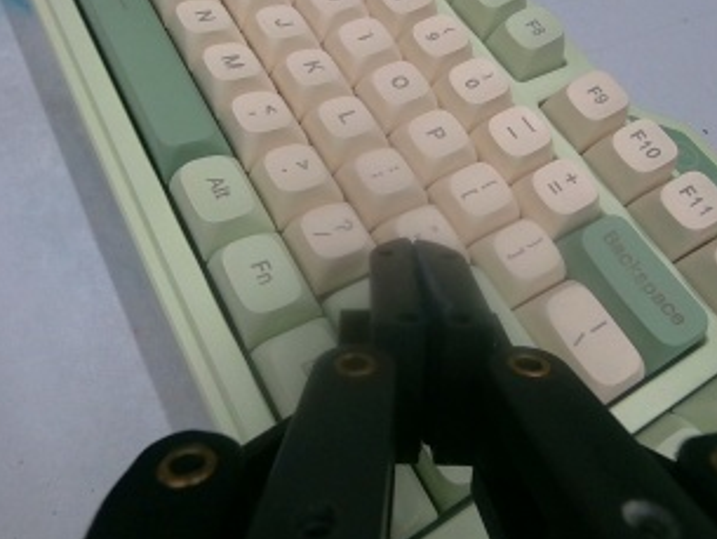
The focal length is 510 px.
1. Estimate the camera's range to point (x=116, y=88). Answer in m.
0.135 metres.
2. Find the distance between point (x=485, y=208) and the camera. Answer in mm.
122 millimetres, roughly.
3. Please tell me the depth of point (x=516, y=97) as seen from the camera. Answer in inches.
Looks like 5.7 inches.
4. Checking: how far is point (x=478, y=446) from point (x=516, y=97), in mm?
About 106 millimetres, straight-line.
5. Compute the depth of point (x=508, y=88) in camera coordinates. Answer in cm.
Looks like 13.6 centimetres.
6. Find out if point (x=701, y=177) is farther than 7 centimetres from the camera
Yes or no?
yes
